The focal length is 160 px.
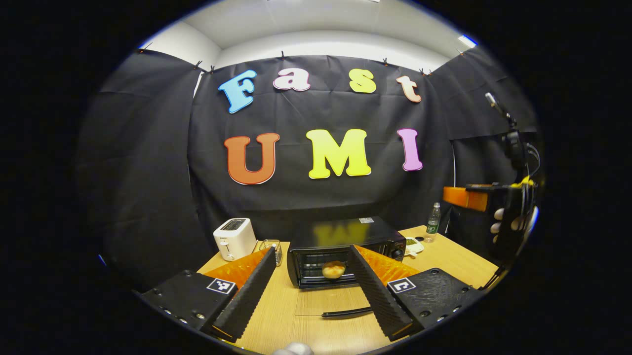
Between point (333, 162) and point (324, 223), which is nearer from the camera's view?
point (324, 223)

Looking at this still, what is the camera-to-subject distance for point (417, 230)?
636 mm

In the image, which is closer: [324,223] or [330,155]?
[324,223]

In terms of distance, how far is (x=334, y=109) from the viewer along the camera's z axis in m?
0.77

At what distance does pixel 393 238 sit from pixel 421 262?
25.2cm

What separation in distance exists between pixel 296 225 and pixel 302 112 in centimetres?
65.3

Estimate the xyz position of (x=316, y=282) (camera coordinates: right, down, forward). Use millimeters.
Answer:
(6, 330, 364)

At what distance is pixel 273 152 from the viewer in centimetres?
73.7

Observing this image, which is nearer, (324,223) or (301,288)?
(301,288)

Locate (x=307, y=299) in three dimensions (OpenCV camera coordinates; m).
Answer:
(-0.017, 0.374, 0.317)

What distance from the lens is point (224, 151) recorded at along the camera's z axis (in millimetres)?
717

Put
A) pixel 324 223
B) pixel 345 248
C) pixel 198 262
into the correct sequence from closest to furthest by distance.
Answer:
pixel 345 248 → pixel 324 223 → pixel 198 262

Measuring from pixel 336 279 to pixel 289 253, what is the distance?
6.99 inches

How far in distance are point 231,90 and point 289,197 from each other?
0.81 m

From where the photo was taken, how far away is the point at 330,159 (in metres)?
0.75

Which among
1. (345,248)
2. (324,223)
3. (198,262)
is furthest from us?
(198,262)

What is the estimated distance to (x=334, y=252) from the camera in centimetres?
36.7

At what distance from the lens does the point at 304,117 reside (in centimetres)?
75.9

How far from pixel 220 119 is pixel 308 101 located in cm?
49.8

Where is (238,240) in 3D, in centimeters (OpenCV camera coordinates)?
(-26.7, 24.1, 47.5)

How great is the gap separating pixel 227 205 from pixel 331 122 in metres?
0.73

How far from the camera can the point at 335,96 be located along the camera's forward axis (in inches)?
30.12

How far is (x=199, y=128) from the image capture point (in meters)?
0.65
